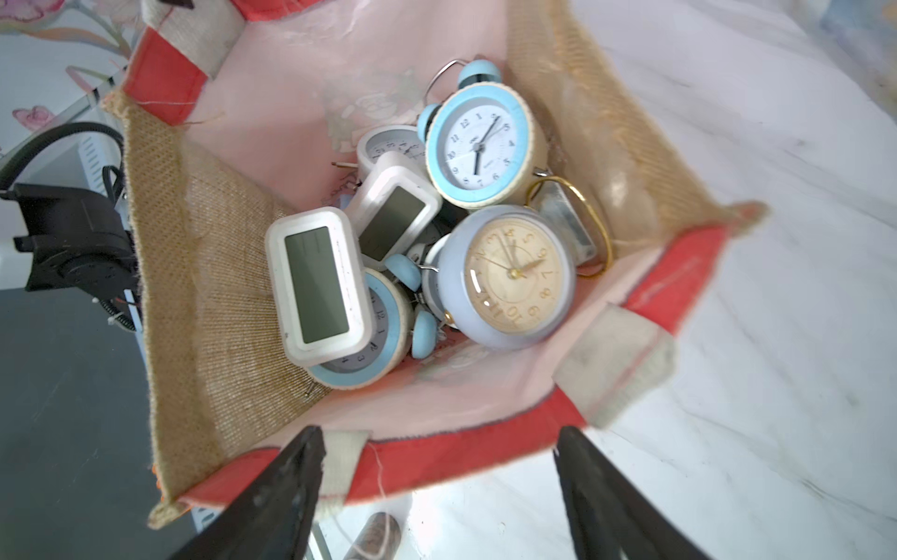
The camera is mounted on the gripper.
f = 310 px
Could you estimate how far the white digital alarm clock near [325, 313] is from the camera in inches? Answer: 7.6
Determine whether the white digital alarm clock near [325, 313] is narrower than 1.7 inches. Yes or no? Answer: no
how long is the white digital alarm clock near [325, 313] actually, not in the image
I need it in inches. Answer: 3.4
